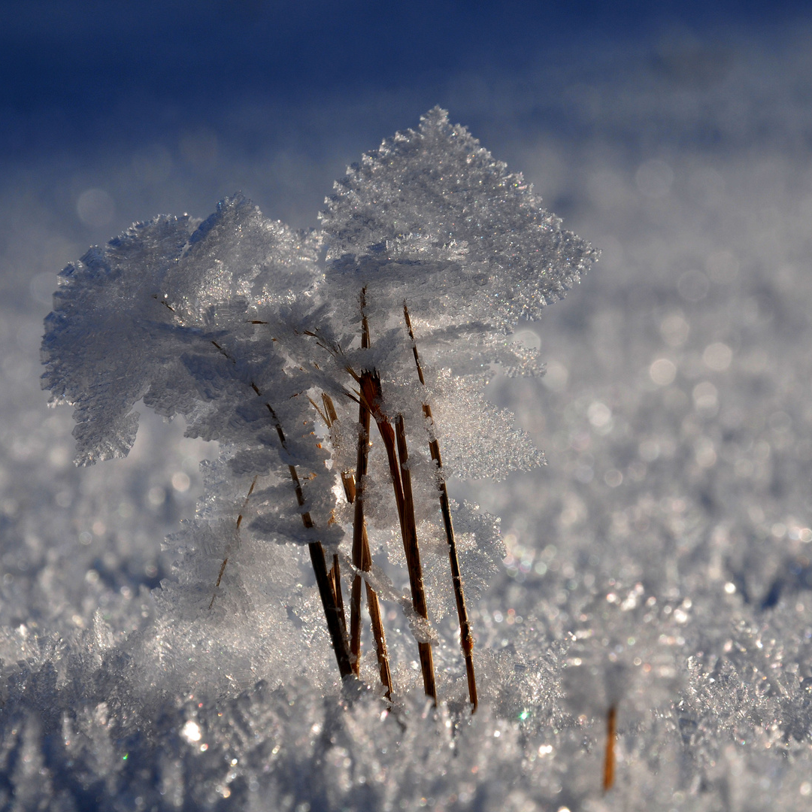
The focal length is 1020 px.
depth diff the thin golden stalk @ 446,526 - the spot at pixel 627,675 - 0.022 m
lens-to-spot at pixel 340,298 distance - 0.116 m
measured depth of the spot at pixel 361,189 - 0.119 m
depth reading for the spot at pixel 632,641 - 0.104 m
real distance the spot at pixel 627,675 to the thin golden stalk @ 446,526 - 0.031 m
